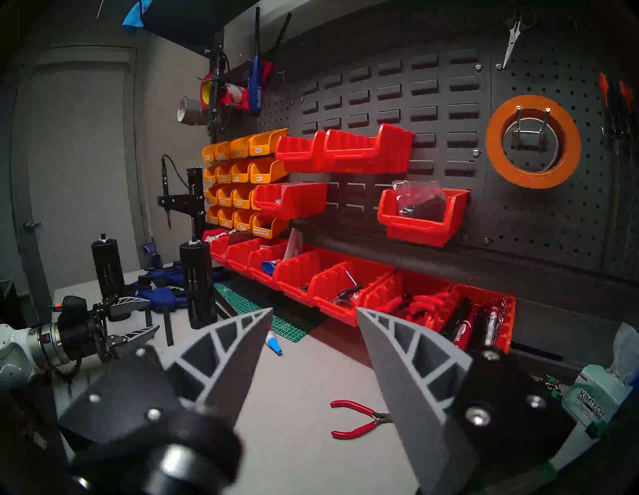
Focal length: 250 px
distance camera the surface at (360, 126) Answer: 523 millimetres, roughly.
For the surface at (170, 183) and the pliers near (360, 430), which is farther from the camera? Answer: The surface at (170, 183) is the farther one.
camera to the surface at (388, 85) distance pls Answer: Roughly 460 millimetres.
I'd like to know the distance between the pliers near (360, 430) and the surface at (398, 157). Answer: 433 millimetres
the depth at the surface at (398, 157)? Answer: Estimated at 417 millimetres.
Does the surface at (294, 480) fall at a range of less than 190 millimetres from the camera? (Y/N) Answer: N
